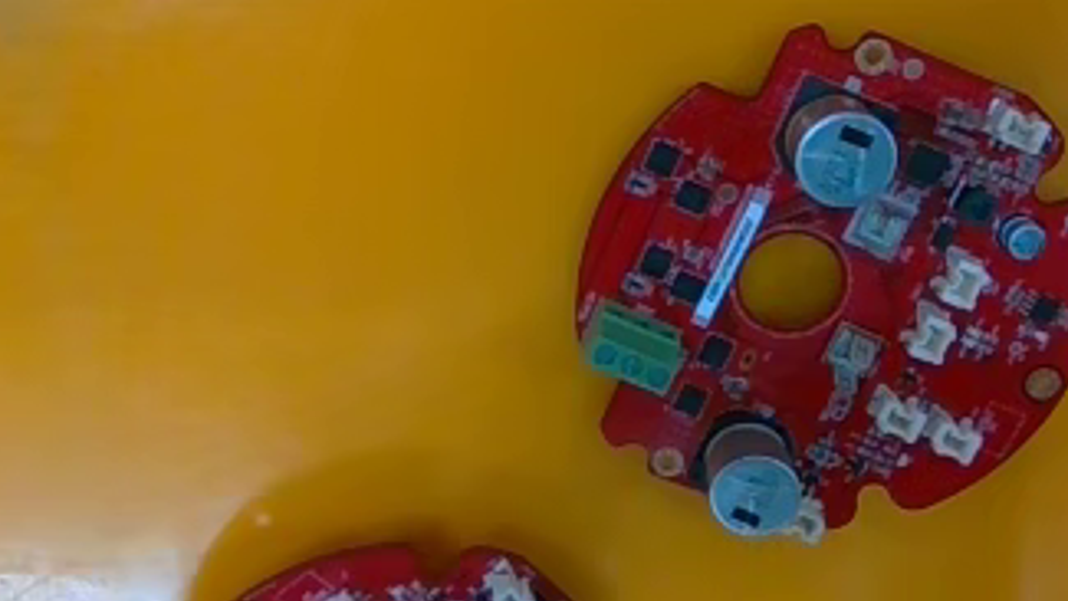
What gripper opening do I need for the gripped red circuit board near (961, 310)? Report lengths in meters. 0.090 m
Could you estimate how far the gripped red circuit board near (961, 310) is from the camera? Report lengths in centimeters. 22.9 cm
